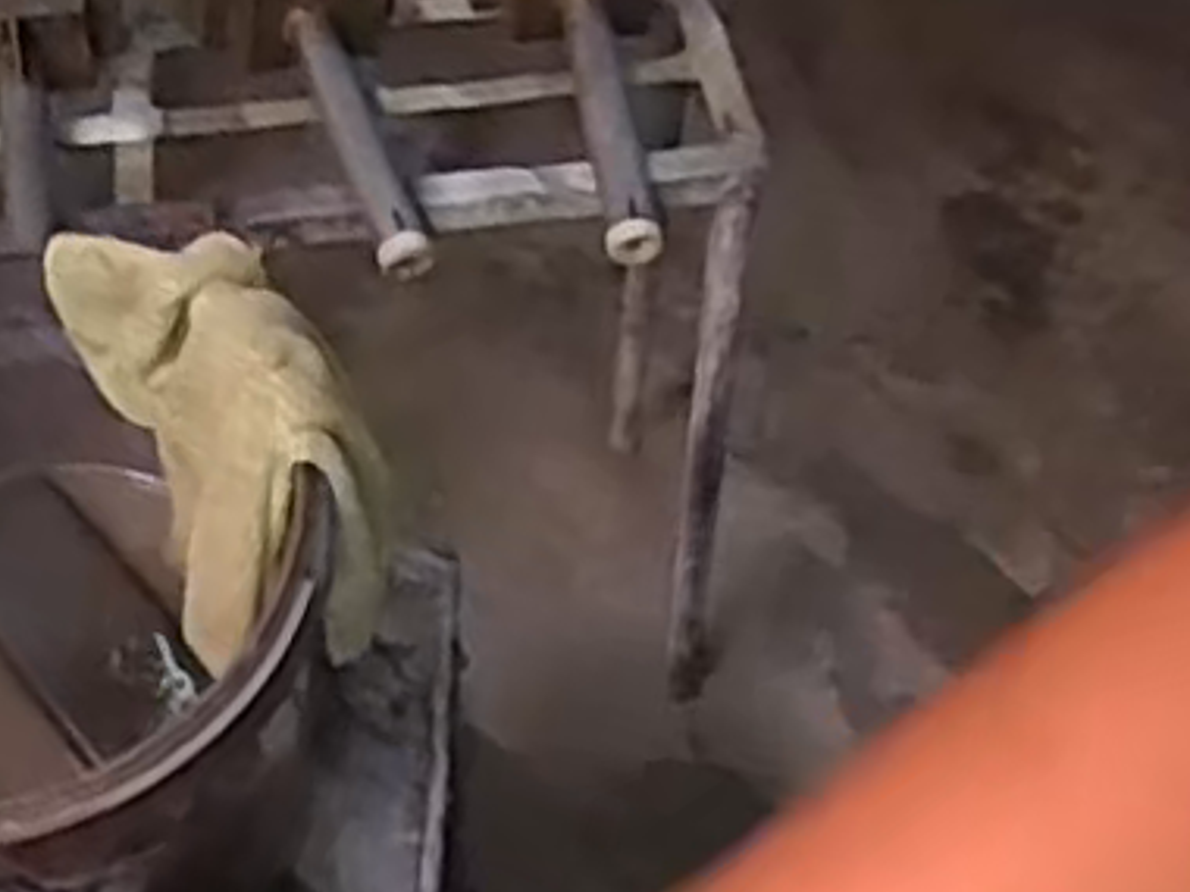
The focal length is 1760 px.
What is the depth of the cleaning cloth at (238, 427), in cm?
67.6
